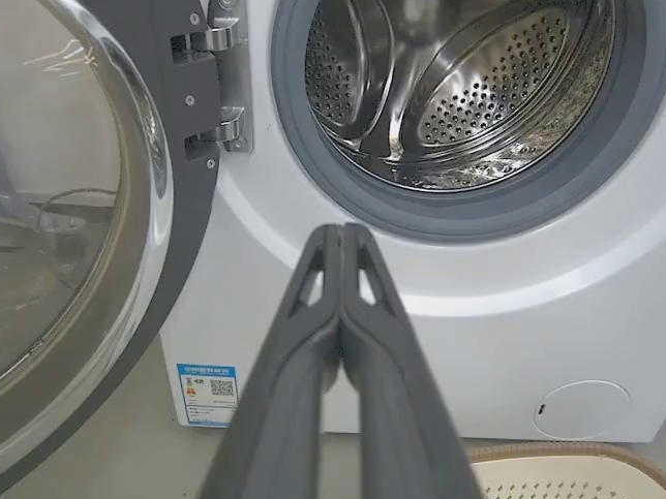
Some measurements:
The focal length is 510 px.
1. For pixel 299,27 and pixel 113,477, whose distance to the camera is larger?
Pixel 113,477.
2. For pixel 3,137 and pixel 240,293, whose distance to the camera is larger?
Pixel 240,293.
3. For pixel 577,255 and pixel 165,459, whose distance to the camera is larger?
Pixel 165,459.
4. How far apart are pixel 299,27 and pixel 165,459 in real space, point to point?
54.7 centimetres.
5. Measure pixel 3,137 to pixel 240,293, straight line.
29.3 centimetres.
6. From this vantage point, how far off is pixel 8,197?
29.0 centimetres.
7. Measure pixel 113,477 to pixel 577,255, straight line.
59.9 centimetres.
